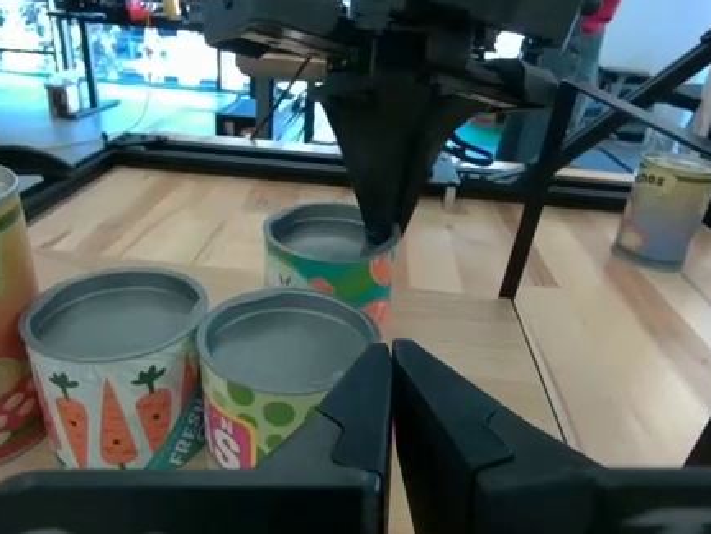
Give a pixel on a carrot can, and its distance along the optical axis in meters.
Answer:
[112, 380], 0.174 meters

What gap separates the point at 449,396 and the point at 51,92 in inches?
157.89

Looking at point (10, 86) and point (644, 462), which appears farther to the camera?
point (10, 86)

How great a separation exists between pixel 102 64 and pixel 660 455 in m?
4.098

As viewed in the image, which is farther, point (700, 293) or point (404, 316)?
point (700, 293)

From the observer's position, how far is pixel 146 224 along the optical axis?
1.652 feet

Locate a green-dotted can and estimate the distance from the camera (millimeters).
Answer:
(284, 365), 189 millimeters

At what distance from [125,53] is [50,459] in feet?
13.076

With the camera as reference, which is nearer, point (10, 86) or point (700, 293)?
point (700, 293)

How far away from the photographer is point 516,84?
277 millimetres

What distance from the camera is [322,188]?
0.645 metres

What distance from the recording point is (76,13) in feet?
10.821

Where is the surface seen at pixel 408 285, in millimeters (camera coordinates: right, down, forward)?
(43, 15, 446)

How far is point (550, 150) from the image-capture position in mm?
319

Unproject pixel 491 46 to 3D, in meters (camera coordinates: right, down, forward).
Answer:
(0.064, -0.104, 0.254)

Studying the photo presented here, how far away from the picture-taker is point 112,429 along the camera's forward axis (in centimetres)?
18.3

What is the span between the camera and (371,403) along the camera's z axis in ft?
0.251

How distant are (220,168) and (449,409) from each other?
2.056 ft

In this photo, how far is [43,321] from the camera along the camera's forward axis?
0.628 ft
